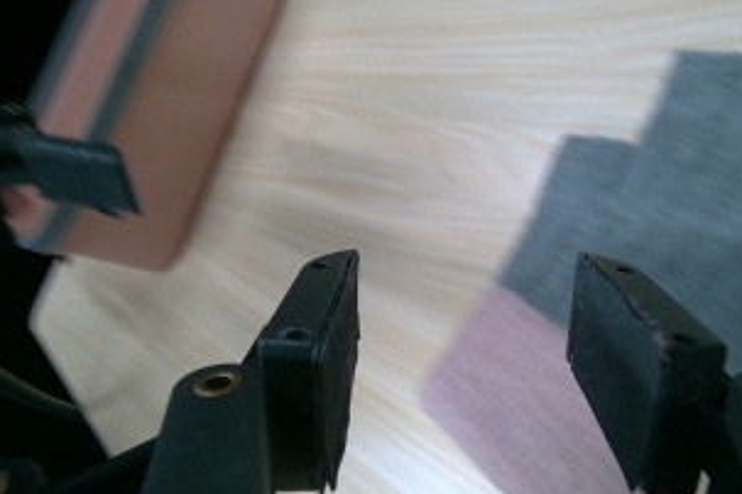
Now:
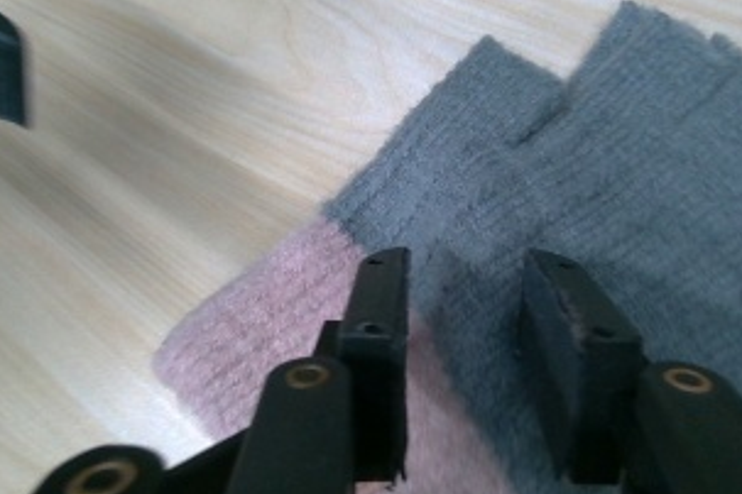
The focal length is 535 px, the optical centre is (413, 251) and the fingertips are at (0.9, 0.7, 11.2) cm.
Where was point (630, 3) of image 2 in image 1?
[675, 55]
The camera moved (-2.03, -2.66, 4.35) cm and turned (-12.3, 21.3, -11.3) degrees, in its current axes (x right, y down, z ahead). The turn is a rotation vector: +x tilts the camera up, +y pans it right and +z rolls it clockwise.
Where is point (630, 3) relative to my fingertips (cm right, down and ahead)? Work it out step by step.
Same point in image 1: (675, 55)
Lens distortion: small
With the camera's turn undone = (675, 55) rotated by (12.3, -21.3, 11.3) degrees = (513, -18)
Shift in x = 513 - 630 = -117 px
Pixels from centre = 513 - 413 = 100 px
Depth = (focal length * move right - pixels from centre * move ahead) / shift = (535 * (-2.03) - 100 * 4.35) / (-117) = (-1086.05 - 435) / (-117) = -1521.05 / (-117) = 13.0 cm
Right of the camera = (x - centre x) * depth / focal length = (630 - 413) * 13.0 / 535 = 5.3 cm
Down from the camera = (y - centre y) * depth / focal length = (3 - 251) * 13.0 / 535 = -6.0 cm
Offset = (right, down, depth) - fingertips = (5.3, -6.0, 13.0) - (0.9, 0.7, 11.2) = (4.4, -6.7, 1.8) cm
Would closing now pinch that exact spot? no
